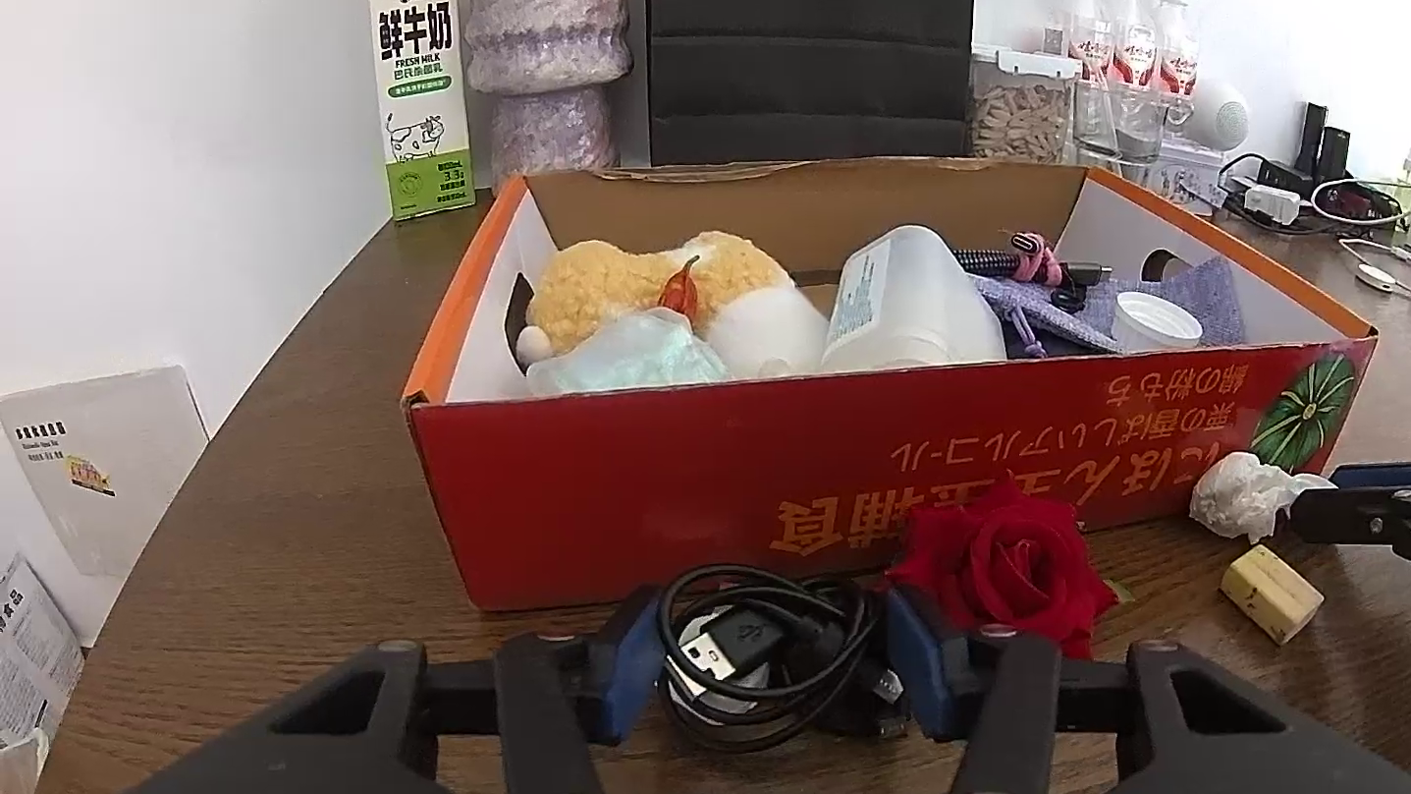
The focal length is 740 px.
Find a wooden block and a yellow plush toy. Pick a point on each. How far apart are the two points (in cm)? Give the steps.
Wooden block: at (1263, 585), depth ≈ 19.0 cm
Yellow plush toy: at (744, 305), depth ≈ 25.8 cm
Offset across the image ≈ 18.9 cm
Depth offset = 25.8 - 19.0 = 6.8 cm
Straight-line distance = √(offset across the image² + depth offset²) = √(18.9² + 6.8²) = 20.1 cm
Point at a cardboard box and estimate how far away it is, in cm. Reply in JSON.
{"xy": [565, 500], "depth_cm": 17.6}
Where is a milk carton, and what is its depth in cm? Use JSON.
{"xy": [422, 114], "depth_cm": 49.9}
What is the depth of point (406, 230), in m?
0.51
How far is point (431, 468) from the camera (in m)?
0.16
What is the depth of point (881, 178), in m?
0.38
